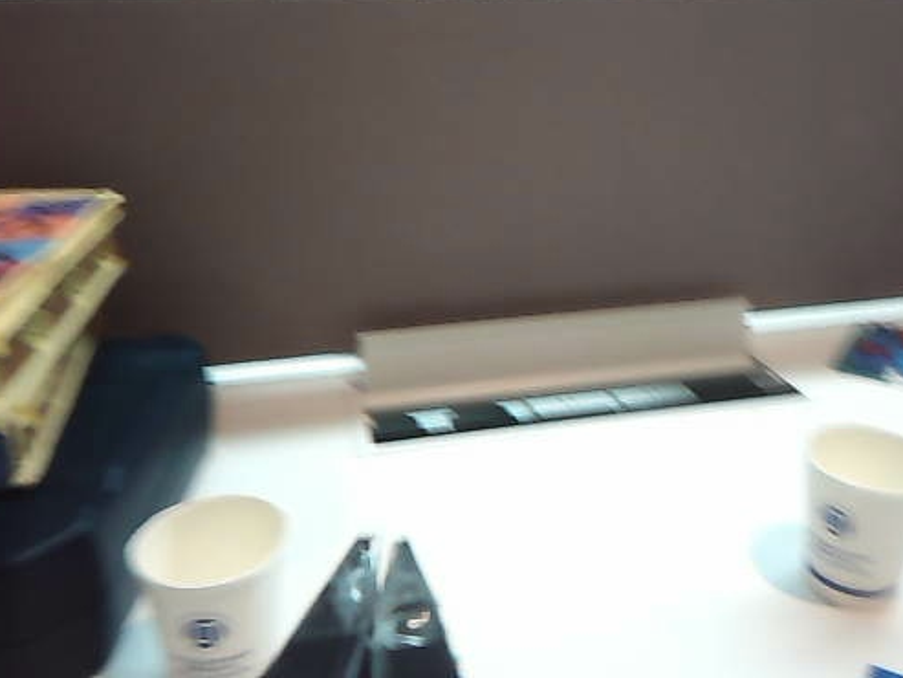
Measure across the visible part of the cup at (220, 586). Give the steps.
True size ~ 6.0 cm
Edge pixels: (143, 586), (277, 586)
Apparent size = 277 - 143 = 134 px
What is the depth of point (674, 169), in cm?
77.1
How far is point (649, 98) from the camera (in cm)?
74.3
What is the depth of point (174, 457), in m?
0.54
